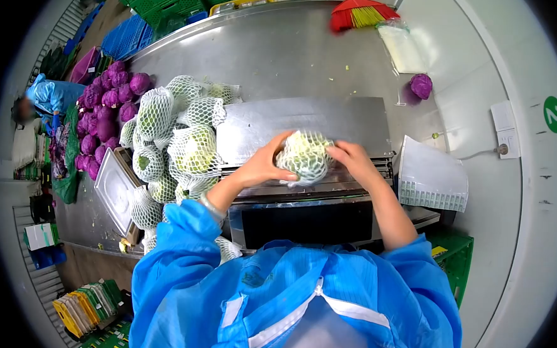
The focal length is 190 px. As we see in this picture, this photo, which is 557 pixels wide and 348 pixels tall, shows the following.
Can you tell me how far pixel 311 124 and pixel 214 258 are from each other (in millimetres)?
403

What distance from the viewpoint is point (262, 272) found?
0.847 ft

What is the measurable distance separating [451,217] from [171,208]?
1.098m

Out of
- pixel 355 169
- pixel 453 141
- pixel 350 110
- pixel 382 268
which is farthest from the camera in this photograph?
pixel 453 141

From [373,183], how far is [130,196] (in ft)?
2.437

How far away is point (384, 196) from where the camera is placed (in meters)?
0.327

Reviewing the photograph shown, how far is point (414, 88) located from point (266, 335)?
878 mm

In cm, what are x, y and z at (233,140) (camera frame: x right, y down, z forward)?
(-12.2, -9.1, 51.2)

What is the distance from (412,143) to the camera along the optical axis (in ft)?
2.046

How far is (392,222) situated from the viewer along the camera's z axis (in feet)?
1.056

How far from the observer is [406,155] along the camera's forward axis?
61.2cm

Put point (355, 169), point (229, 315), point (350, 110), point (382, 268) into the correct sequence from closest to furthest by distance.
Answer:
1. point (229, 315)
2. point (382, 268)
3. point (355, 169)
4. point (350, 110)

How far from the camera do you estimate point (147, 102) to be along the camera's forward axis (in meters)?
0.431

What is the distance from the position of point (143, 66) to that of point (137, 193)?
2.253 feet

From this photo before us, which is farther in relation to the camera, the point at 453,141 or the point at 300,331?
the point at 453,141

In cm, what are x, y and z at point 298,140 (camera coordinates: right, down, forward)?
(3.9, -6.6, 37.5)

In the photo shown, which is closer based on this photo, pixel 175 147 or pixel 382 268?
pixel 382 268

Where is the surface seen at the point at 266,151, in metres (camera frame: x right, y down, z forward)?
(-0.023, -0.045, 0.380)

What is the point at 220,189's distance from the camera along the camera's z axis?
14.71 inches

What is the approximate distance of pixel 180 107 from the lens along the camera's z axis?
564 millimetres

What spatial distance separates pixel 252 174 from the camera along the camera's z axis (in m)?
0.362

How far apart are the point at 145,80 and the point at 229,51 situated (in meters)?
0.409

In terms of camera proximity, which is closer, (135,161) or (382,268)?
(382,268)
